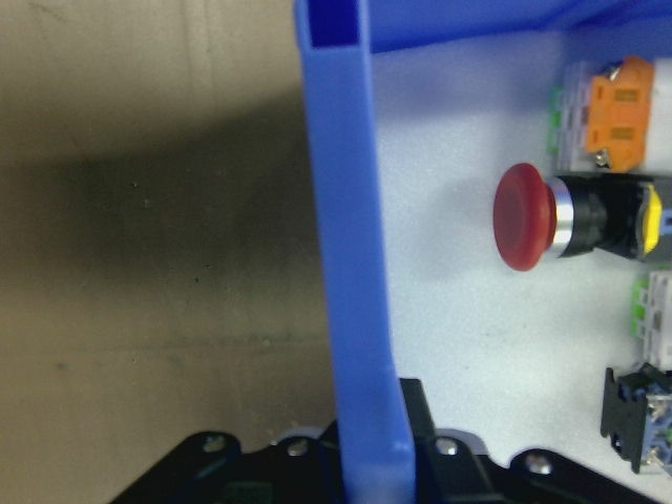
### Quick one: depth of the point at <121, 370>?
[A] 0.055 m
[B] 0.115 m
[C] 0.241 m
C

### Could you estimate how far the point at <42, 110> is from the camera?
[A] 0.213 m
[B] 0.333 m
A

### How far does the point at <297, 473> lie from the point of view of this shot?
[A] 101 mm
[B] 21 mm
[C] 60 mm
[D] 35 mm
A

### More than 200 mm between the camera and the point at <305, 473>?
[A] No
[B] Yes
A

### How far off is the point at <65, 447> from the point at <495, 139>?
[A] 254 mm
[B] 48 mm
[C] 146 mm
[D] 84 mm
A

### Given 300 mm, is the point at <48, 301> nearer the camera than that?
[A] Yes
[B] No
A

